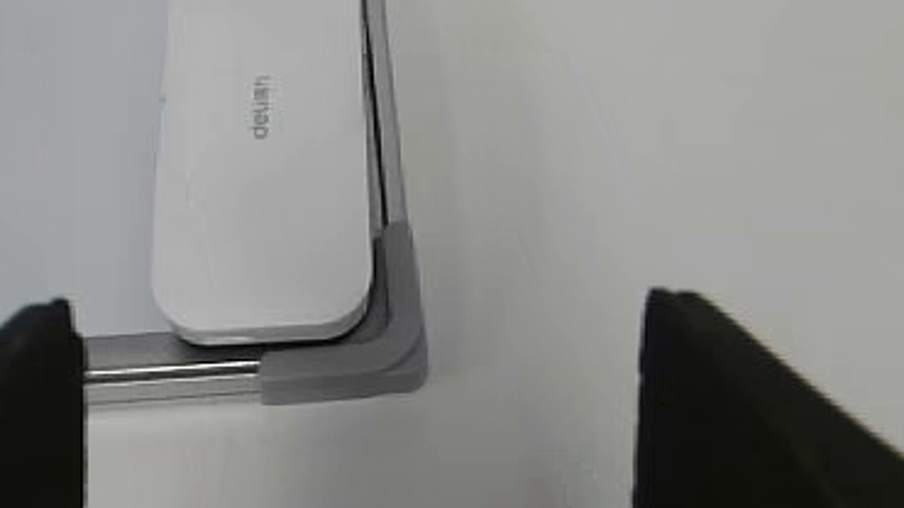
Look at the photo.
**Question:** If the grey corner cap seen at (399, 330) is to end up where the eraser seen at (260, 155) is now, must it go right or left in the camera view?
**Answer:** left

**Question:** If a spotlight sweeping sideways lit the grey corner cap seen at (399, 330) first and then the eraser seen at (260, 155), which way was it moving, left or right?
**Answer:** left

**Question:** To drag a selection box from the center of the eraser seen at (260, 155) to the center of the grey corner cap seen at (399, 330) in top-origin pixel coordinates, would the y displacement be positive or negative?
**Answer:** positive

